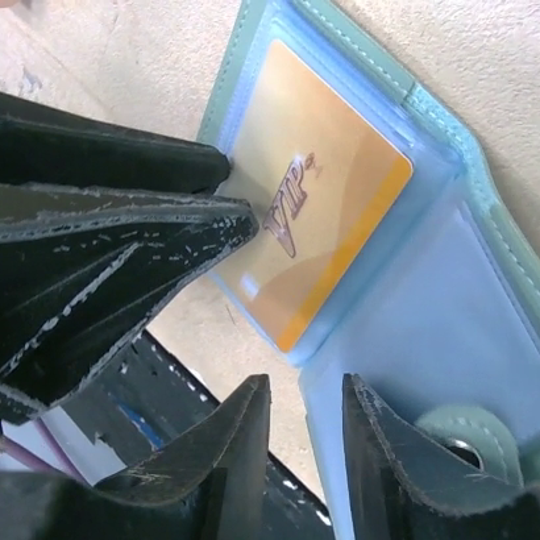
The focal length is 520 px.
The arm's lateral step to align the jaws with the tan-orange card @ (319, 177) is 5 mm to the right.
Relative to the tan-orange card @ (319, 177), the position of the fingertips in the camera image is lower.
